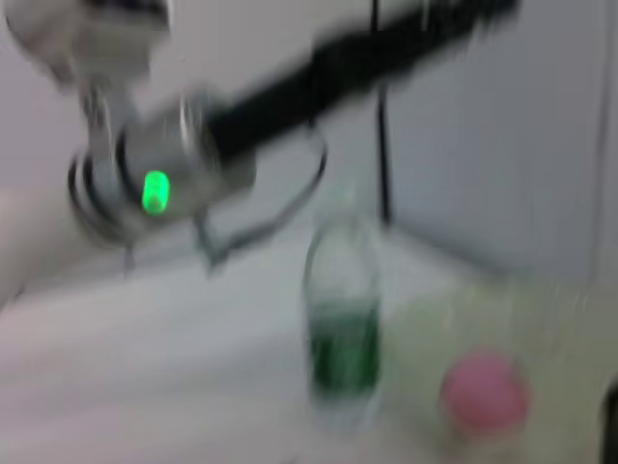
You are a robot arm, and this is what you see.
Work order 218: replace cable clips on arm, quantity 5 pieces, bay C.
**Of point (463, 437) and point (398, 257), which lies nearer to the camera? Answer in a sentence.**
Point (463, 437) sits closer.

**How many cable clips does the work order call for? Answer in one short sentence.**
The work order calls for 5 pieces.

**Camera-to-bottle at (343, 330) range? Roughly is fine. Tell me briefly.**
Looks like 432 mm.

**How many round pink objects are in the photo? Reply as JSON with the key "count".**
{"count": 1}

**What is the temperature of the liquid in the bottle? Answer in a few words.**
Can't tell from the photo.

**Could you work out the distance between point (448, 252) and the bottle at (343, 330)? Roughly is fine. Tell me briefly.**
About 389 mm, straight-line.

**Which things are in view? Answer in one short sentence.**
A robot arm with a glowing green light, a clear bottle with a green label, a round pink object and a pale green surface are in view.

